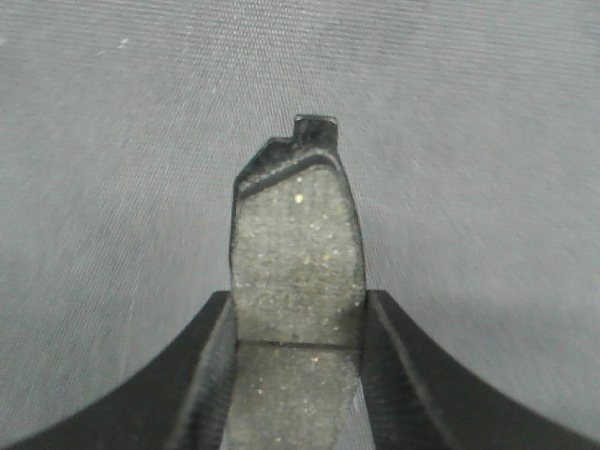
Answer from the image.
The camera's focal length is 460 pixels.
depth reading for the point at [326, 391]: 119 millimeters.
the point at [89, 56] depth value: 237 millimeters.
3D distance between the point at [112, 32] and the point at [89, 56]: 17 millimeters.
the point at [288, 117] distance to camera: 243 millimeters.
